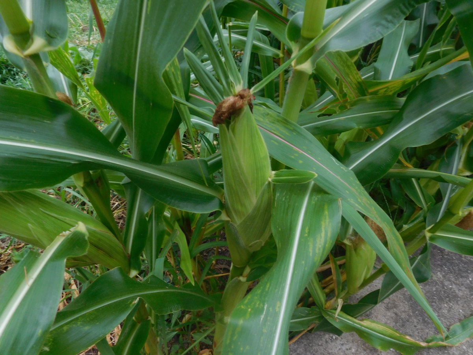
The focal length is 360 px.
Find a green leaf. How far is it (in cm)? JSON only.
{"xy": [335, 184], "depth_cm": 50.9}
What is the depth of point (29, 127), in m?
0.439
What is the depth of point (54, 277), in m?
0.427
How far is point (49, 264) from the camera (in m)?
0.433
